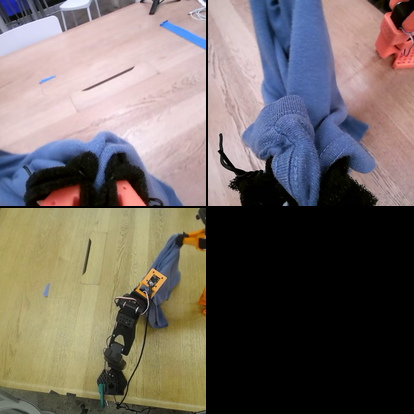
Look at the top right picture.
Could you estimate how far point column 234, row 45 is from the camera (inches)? 16.3 in
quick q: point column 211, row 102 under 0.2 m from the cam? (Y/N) N
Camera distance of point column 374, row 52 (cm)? 35.7 cm
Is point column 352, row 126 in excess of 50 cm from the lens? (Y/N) N
